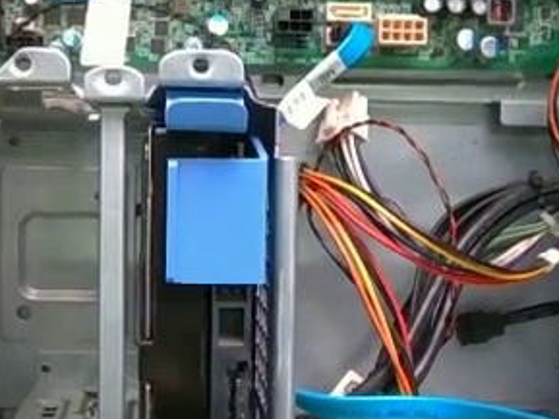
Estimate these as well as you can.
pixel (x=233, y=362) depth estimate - 0.17 m
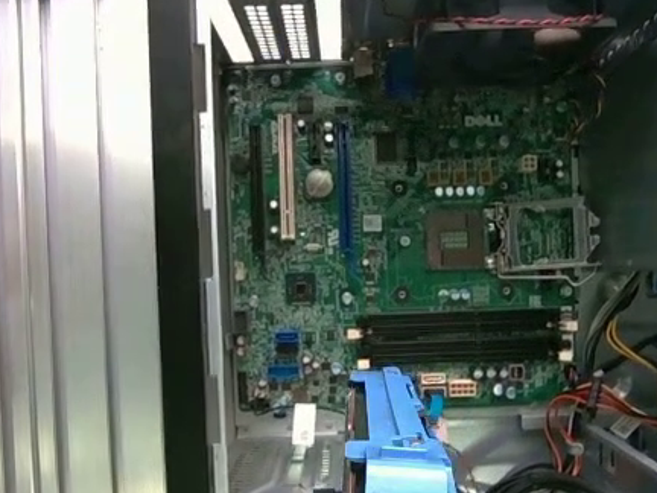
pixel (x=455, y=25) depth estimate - 0.29 m
